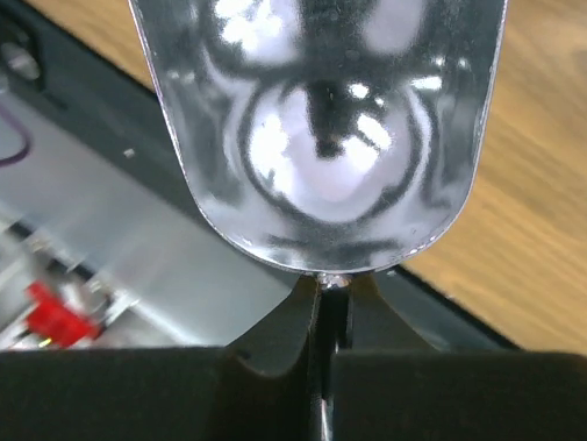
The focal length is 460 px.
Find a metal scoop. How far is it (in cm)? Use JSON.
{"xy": [322, 56], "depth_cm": 7.7}
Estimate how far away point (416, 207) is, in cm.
9.2
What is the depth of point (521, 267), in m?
0.267
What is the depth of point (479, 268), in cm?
28.5
